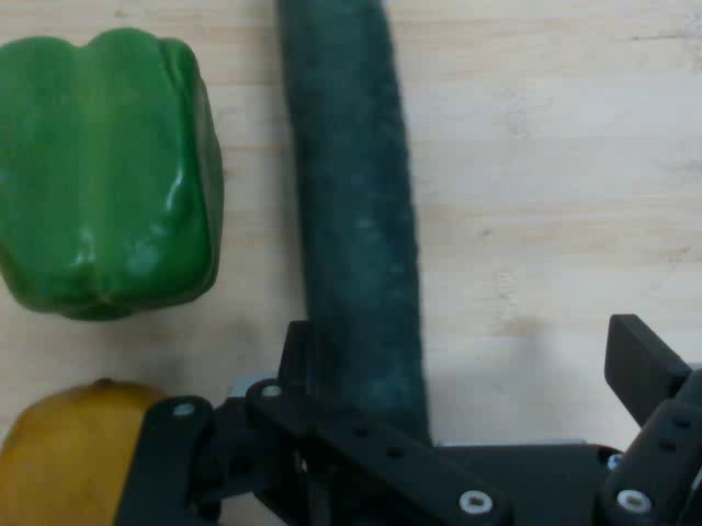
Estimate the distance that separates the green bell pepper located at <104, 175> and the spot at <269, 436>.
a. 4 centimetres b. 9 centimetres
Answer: b.
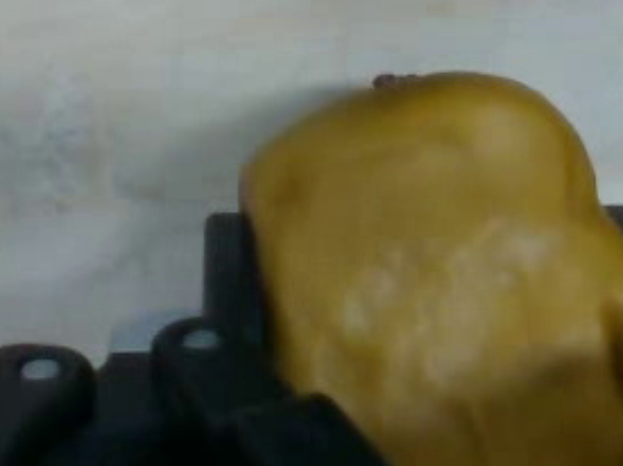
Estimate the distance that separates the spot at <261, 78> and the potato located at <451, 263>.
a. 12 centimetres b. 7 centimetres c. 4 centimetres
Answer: b.
